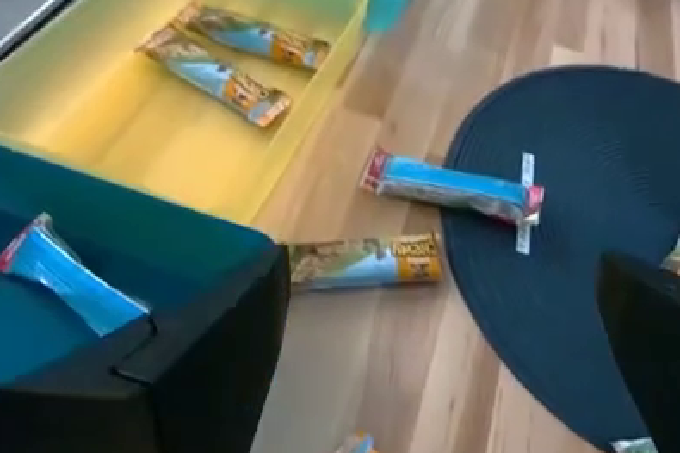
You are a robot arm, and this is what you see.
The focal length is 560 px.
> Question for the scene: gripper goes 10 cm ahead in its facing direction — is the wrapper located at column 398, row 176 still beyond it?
Yes
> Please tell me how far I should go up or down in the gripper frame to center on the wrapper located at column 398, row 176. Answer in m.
0.085 m down
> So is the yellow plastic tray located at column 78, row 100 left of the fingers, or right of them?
Left
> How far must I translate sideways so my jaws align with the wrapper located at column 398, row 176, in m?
0.016 m to the left
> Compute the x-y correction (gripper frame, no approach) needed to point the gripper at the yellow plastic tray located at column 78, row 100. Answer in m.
0.264 m to the left / 0.033 m down
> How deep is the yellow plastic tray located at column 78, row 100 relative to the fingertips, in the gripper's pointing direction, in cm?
32.6 cm
